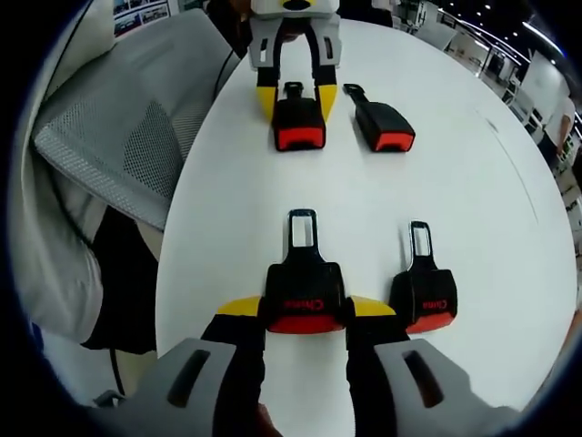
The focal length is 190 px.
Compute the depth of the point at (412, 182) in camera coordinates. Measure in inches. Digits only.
7.1
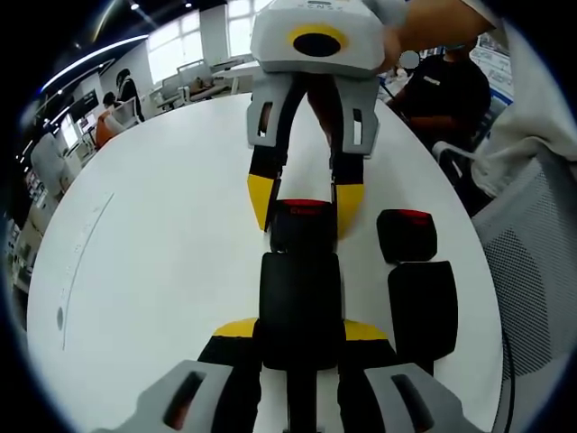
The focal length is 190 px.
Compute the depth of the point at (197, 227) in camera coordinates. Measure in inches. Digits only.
6.8
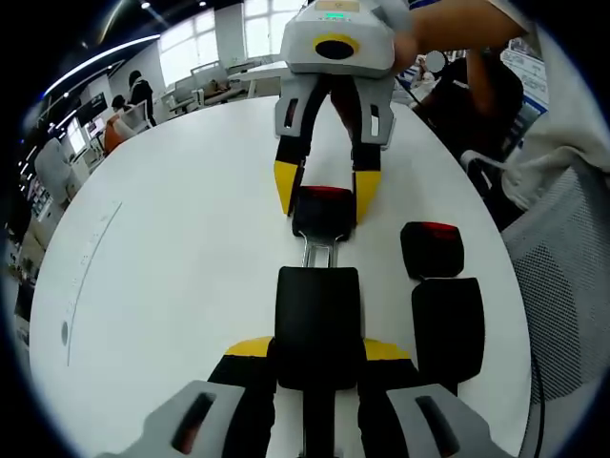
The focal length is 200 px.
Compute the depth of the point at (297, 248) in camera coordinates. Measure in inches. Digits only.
6.6
